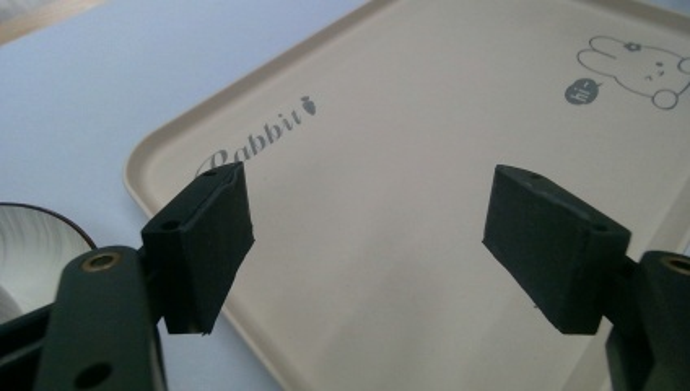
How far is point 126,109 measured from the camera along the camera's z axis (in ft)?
0.86

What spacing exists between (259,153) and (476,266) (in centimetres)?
14.5

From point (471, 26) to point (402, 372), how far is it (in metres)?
0.27

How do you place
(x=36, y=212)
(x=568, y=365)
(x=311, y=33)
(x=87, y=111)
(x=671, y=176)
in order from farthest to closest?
(x=311, y=33) > (x=87, y=111) > (x=671, y=176) > (x=36, y=212) > (x=568, y=365)

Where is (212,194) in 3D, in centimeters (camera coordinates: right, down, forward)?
(-3.3, 0.0, 8.9)

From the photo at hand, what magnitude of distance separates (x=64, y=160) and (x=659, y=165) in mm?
376

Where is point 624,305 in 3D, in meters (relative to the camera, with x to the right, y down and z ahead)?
(0.057, 0.022, 0.070)

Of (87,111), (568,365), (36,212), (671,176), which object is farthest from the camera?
(87,111)

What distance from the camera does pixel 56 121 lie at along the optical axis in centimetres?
25.7

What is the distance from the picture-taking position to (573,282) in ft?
0.25

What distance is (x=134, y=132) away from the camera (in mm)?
247

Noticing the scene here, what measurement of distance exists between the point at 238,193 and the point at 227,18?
0.946 ft

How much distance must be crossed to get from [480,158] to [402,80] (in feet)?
0.28

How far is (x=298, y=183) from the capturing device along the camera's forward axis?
21.3 cm

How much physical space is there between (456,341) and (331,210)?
0.301ft

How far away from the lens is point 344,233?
19.2 cm

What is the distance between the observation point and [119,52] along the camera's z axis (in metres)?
0.30

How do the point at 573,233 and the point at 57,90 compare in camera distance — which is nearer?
the point at 573,233

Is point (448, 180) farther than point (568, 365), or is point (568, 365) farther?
point (448, 180)

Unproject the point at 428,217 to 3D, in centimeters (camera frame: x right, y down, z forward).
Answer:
(4.7, 1.3, 19.5)

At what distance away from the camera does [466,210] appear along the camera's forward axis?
7.73 inches

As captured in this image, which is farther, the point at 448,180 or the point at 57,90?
the point at 57,90

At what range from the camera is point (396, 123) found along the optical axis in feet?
0.77
